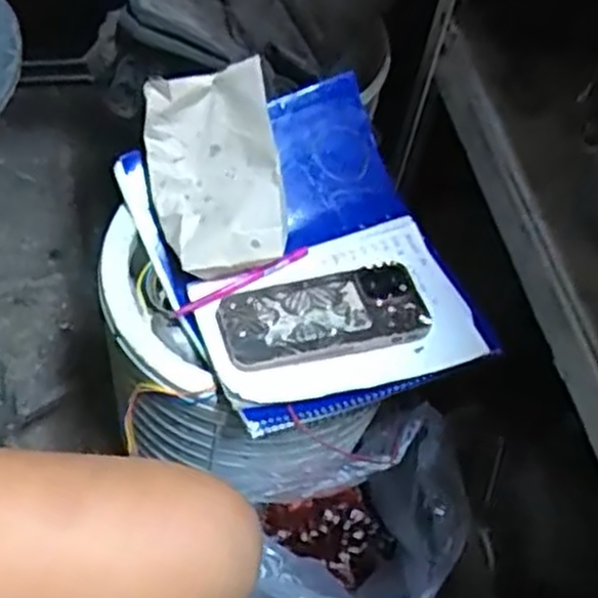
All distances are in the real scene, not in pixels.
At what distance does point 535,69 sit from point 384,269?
0.243 m

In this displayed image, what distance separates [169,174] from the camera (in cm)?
69.7

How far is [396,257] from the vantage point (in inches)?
28.08

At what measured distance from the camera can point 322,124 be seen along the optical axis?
75.3 centimetres

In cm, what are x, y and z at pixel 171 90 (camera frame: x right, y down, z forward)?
(-10.6, -16.8, 65.9)

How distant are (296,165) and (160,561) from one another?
16.90 inches

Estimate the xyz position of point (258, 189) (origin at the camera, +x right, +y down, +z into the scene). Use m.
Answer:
(-0.036, -0.090, 0.680)

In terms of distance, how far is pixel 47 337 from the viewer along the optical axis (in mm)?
1064

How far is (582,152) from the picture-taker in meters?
0.707

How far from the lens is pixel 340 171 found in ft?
2.482

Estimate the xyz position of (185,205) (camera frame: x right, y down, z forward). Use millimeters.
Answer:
(-100, -80, 697)

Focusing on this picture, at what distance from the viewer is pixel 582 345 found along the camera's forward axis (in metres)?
0.626

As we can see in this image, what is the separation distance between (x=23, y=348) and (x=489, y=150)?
635mm

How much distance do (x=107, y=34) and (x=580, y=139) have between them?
434 millimetres

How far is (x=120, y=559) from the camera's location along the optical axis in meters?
0.406

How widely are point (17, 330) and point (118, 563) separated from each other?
28.49 inches

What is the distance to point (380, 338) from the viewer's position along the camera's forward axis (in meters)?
0.649
